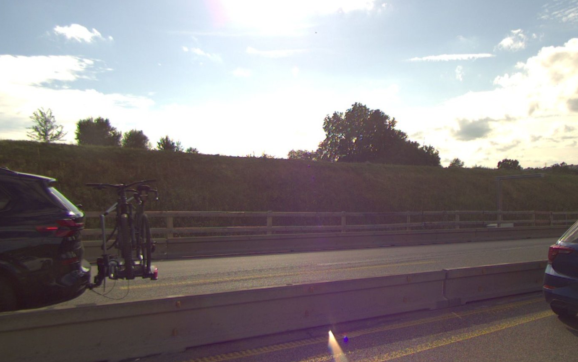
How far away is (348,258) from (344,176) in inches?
2015

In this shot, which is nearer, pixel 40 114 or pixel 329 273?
pixel 329 273

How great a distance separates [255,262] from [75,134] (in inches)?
2325

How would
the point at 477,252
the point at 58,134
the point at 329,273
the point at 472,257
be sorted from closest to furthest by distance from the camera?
the point at 329,273, the point at 472,257, the point at 477,252, the point at 58,134

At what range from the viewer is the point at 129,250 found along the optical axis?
15.9ft

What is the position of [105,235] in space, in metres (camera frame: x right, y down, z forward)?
(-2.01, 0.58, 4.68)

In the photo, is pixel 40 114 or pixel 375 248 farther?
pixel 40 114

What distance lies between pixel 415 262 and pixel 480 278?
10.6ft

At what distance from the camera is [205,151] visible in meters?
55.8

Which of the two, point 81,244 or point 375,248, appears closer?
point 81,244

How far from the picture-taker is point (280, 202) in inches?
1957

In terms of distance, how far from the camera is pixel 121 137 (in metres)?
68.7

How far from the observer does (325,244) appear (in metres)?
13.0

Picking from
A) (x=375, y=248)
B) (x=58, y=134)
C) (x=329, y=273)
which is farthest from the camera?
(x=58, y=134)

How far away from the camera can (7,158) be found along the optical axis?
42280mm

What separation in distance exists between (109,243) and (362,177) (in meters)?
59.3

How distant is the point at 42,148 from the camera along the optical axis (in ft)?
149

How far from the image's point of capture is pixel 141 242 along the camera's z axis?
4861 millimetres

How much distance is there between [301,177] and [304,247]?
43796mm

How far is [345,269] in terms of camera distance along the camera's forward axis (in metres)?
8.61

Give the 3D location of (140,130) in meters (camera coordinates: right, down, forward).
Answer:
(-21.66, -7.08, 62.71)

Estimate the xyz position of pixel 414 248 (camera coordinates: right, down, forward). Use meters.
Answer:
(3.87, 1.99, 12.33)

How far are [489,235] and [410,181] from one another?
2028 inches
